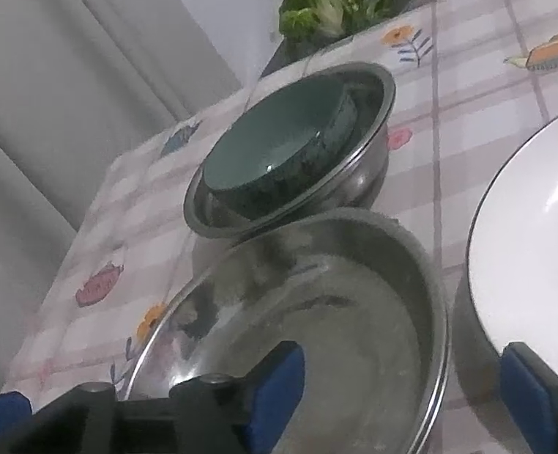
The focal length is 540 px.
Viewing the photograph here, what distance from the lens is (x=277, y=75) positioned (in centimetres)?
61.9

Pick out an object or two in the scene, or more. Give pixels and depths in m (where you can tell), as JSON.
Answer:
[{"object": "large steel basin", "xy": [312, 336]}, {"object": "dark green bowl", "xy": [275, 160]}, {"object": "smaller steel bowl", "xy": [370, 101], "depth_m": 0.347}]

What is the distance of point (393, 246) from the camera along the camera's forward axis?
253mm

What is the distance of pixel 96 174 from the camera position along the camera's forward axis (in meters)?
1.665

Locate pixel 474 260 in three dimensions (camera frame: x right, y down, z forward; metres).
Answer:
(0.081, 0.014, 0.218)

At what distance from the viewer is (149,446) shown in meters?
0.092

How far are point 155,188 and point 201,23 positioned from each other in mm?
1377

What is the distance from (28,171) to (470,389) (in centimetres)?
150.4

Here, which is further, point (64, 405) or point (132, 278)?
point (132, 278)

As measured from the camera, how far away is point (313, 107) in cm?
39.0

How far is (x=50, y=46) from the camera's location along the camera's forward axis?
1.603m

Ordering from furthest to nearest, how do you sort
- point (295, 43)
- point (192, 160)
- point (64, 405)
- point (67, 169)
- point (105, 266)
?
point (67, 169)
point (295, 43)
point (192, 160)
point (105, 266)
point (64, 405)

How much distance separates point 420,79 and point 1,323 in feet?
4.168

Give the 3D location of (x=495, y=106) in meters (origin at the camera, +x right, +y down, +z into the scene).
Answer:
(0.142, -0.081, 0.339)

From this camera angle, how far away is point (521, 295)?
0.208m

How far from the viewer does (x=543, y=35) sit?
1.197 feet

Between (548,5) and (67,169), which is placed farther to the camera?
(67,169)

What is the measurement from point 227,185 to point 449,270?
6.60 inches
